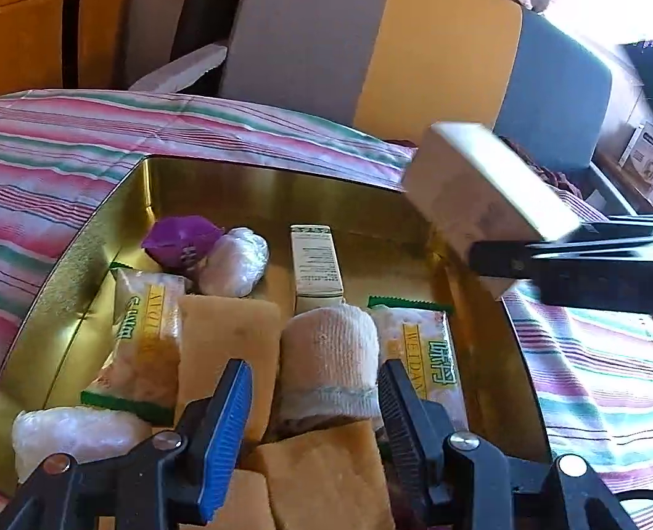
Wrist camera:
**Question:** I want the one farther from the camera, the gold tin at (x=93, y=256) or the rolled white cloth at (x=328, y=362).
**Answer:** The gold tin is deeper.

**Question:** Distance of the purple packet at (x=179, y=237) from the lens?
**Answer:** I'd say 9.4 inches.

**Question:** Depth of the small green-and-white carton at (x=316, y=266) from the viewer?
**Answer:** Around 9.9 inches.

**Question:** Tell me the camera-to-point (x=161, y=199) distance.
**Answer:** About 12.1 inches.

